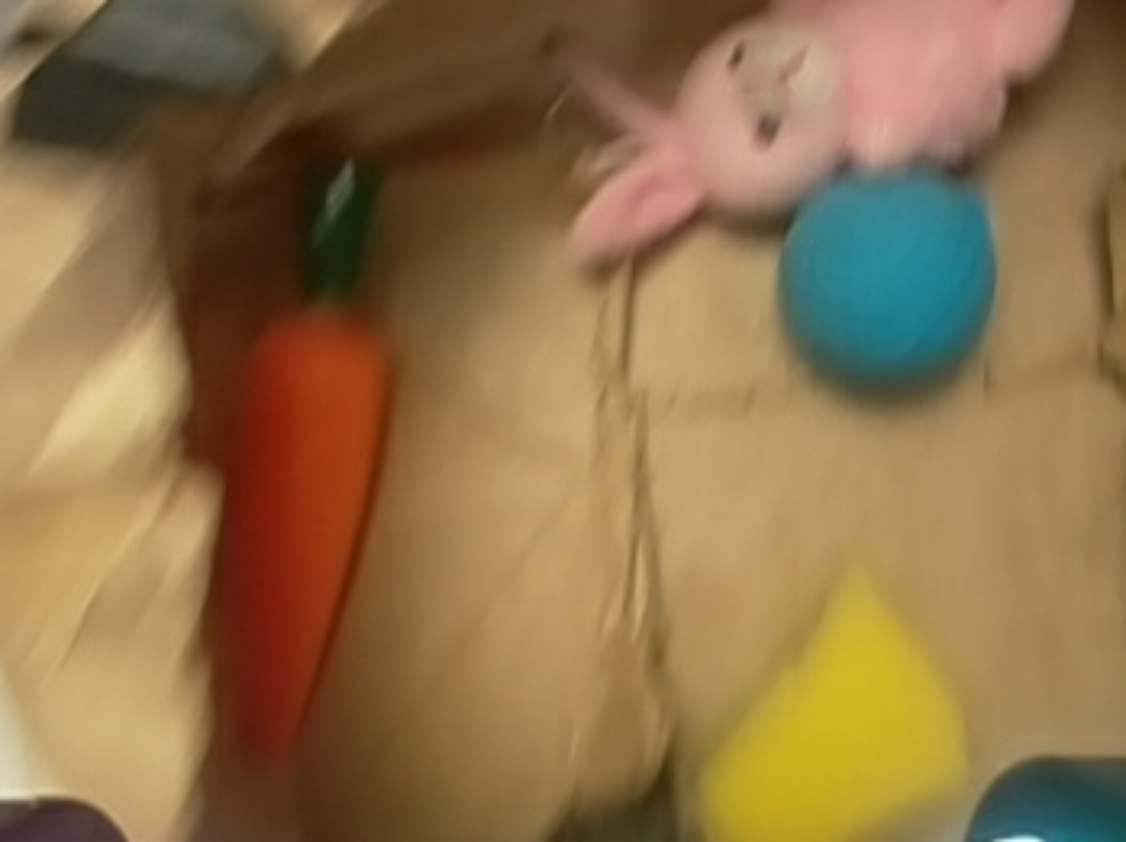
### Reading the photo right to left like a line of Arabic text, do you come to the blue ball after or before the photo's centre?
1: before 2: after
1

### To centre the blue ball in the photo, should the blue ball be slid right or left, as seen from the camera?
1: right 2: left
2

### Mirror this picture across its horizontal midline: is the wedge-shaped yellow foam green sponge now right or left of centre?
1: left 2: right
2

